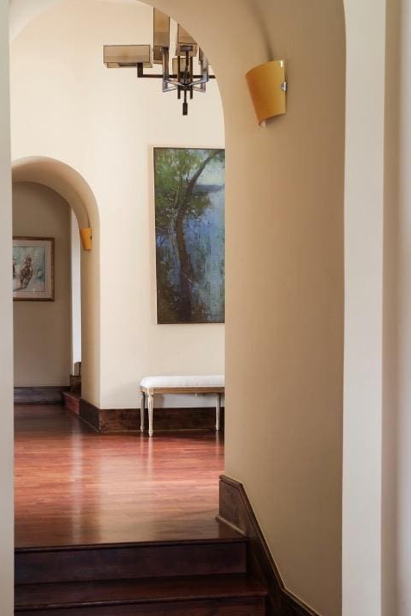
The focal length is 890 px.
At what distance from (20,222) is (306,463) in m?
11.7

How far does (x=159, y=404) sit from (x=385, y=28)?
6.98 m

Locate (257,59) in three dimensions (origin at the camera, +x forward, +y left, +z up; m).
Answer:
(4.89, -0.28, 1.37)

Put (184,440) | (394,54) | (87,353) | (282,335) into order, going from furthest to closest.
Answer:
(87,353) → (184,440) → (282,335) → (394,54)

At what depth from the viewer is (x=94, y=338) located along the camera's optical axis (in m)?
10.9

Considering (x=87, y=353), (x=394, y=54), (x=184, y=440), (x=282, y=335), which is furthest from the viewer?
(x=87, y=353)

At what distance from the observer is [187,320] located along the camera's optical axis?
10.4m

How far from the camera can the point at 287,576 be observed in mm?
4467

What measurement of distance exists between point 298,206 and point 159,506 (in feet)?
8.44

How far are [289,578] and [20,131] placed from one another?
682 centimetres

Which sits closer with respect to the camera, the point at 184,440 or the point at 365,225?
the point at 365,225

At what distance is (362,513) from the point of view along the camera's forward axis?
387cm

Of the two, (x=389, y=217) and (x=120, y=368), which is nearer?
(x=389, y=217)

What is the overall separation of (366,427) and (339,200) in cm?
100

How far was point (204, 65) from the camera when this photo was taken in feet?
24.6

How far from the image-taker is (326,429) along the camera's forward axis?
400cm

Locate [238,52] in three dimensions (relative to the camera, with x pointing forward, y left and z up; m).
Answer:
(5.18, -0.19, 1.49)

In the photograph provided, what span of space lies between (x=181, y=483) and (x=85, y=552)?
213 centimetres

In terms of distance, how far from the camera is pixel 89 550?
15.8ft

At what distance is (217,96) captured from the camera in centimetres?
1036

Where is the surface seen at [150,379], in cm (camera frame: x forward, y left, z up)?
(989, 61, -80)

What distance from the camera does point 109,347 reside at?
34.0 feet

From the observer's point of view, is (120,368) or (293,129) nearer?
(293,129)
